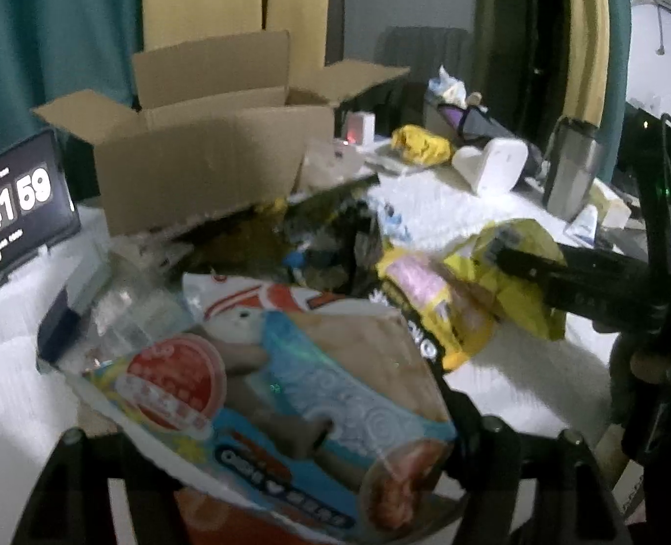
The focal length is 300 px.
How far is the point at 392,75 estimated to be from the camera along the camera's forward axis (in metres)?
0.309

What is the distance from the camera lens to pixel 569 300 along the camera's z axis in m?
0.135

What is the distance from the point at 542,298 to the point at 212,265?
9.81 inches

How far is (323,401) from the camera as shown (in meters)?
0.068

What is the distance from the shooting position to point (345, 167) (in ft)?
0.908

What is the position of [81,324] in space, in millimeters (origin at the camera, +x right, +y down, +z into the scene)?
(-207, 41, 179)

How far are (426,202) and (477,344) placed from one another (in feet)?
0.773

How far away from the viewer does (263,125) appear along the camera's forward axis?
27.5cm

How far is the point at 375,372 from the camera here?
75 millimetres

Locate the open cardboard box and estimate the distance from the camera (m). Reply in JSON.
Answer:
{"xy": [204, 165], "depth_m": 0.271}

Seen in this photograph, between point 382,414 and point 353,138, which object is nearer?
point 382,414

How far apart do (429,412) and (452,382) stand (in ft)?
0.438

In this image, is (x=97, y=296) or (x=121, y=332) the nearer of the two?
(x=121, y=332)

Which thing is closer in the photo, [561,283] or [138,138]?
[561,283]

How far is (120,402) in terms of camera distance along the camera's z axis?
0.059 meters

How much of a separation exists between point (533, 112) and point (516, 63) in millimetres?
208

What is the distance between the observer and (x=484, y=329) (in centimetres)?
21.6

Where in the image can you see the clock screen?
(10, 214)

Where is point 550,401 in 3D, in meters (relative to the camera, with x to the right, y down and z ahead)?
(0.166, 0.095, 0.171)
